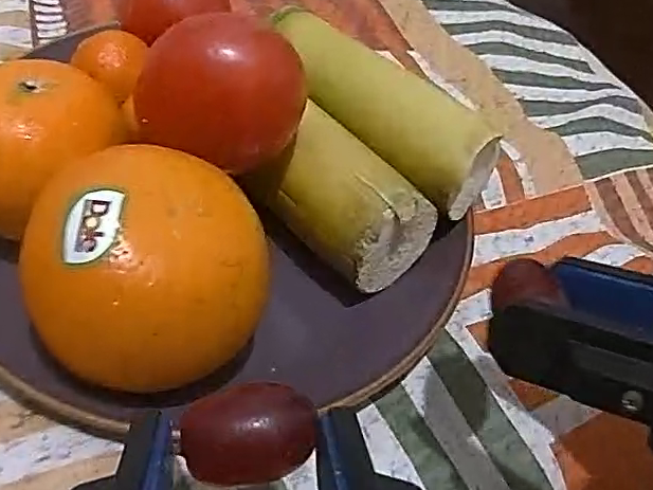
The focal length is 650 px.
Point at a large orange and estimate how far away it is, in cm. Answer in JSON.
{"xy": [143, 265], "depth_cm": 14.8}
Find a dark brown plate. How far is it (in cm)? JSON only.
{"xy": [343, 346], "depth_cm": 19.5}
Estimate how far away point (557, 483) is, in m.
0.17
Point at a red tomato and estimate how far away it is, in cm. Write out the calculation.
Location: (220, 93)
Endpoints: (146, 60), (301, 117)
Apparent span = sqrt((301 - 146)**2 + (117 - 60)**2) = 165 px
Real span ~ 4.8 cm
Depth = focal length * real span / apparent span = 650 * 4.8 / 165 = 18.9 cm
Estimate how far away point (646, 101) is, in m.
1.75
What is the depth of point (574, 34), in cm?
181.1
